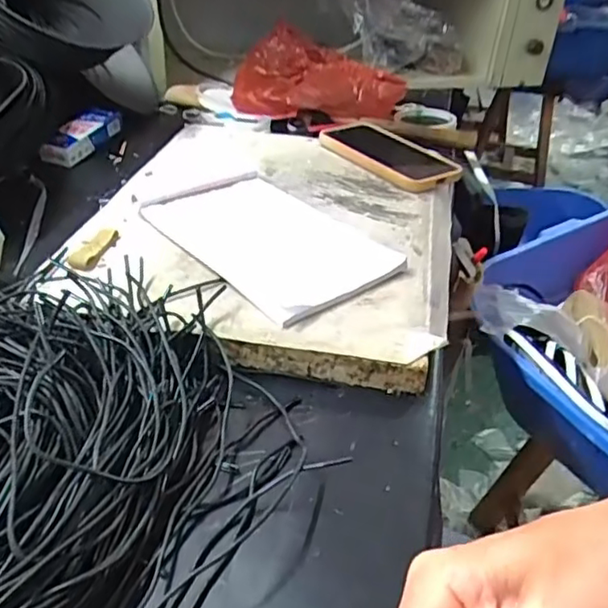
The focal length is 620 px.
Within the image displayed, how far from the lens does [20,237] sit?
1.843ft

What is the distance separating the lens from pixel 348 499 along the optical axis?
1.117ft

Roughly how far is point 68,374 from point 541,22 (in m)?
0.908

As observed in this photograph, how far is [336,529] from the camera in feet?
1.063

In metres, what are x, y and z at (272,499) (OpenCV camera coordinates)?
(-0.017, 0.107, 0.338)

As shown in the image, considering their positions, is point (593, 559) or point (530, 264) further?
point (530, 264)

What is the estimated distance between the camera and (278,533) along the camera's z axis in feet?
1.065

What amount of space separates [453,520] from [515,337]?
63.3 centimetres

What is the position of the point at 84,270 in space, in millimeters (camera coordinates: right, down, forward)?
(-167, -25, 469)

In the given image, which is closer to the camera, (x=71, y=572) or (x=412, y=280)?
(x=71, y=572)

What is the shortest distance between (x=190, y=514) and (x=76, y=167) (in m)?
0.503

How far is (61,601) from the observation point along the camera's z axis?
10.18 inches

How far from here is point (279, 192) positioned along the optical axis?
23.03 inches

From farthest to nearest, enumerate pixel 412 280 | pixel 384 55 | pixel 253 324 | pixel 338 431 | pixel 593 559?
pixel 384 55 > pixel 412 280 > pixel 253 324 > pixel 338 431 > pixel 593 559

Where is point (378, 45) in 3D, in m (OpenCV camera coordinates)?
(0.123, -0.426, 1.017)

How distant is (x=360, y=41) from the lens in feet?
3.382

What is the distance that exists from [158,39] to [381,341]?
0.647 metres

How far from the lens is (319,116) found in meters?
0.810

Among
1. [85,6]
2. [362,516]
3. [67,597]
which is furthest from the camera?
[85,6]

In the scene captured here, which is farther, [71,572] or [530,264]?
[530,264]

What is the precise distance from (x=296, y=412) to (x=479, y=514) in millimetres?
884

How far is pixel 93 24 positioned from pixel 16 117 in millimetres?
207

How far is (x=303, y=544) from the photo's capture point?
317mm
